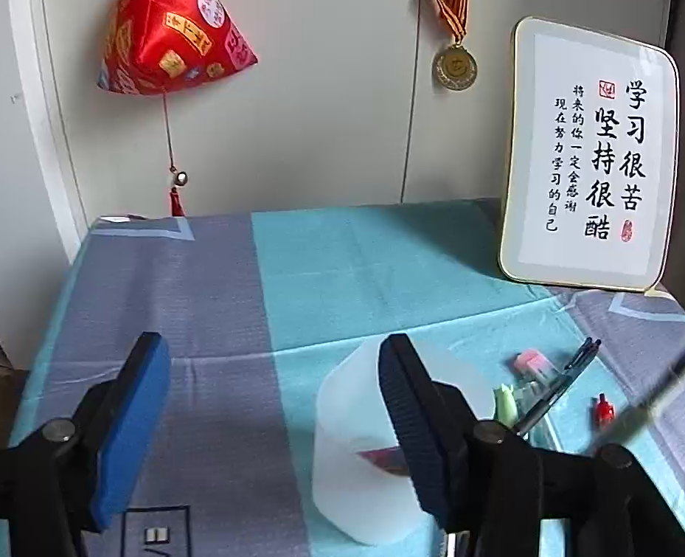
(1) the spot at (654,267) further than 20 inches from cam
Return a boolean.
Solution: false
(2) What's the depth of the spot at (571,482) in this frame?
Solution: That's 2.8 inches.
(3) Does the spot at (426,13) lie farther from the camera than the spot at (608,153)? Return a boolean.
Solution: true
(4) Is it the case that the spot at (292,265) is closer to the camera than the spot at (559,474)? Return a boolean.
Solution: false
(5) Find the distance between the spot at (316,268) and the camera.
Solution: Approximately 15.6 inches.
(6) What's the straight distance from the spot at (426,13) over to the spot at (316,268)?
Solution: 16.1 inches or so.
